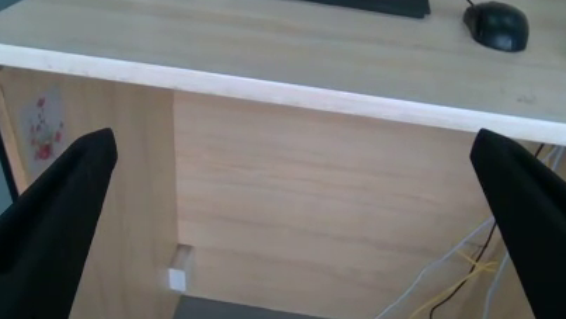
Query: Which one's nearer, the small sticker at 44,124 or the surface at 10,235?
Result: the surface at 10,235
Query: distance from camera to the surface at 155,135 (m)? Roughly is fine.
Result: 0.84 m
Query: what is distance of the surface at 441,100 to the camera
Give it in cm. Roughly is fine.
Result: 36 cm
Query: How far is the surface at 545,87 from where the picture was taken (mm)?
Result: 400 mm
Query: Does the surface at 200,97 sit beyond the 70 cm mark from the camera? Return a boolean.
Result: true
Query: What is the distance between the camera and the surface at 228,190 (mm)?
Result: 1034 mm
